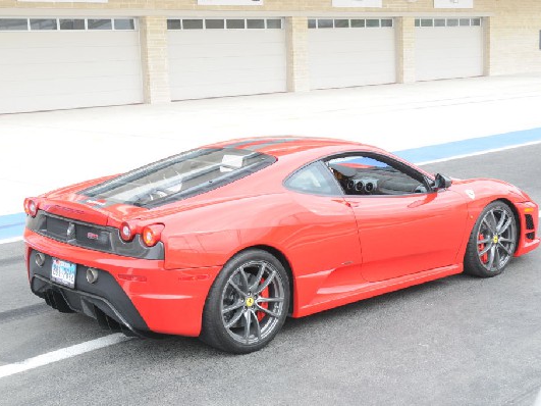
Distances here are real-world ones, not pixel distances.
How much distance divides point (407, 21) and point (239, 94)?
8.96 metres

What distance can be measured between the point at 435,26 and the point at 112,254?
33419mm

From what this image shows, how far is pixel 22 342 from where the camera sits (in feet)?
18.6

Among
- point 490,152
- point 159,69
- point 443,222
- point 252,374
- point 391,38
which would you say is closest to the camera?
point 252,374

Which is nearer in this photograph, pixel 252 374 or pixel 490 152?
pixel 252 374

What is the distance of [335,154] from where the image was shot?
6032mm

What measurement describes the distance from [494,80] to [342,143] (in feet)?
102

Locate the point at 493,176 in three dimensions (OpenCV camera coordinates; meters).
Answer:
(3.20, -0.37, 12.22)

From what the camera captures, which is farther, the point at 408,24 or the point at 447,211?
the point at 408,24

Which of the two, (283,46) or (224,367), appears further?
(283,46)

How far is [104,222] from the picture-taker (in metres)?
5.13

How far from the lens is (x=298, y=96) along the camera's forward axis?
29.1 metres

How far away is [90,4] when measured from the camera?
2531 cm

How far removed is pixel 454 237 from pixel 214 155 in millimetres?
1938

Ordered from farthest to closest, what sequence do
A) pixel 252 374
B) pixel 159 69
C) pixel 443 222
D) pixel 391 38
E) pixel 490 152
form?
pixel 391 38
pixel 159 69
pixel 490 152
pixel 443 222
pixel 252 374

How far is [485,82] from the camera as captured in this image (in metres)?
34.6

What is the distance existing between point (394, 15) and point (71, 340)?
3060 centimetres

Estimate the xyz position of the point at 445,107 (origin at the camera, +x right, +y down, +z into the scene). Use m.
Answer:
(4.91, -2.67, 23.86)

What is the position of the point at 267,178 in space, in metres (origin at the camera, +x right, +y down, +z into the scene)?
(-0.02, -0.17, 5.67)

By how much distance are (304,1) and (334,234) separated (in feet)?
86.5

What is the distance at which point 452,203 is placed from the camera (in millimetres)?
6486

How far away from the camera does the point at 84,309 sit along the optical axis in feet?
17.4

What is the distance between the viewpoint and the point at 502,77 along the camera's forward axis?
124 feet
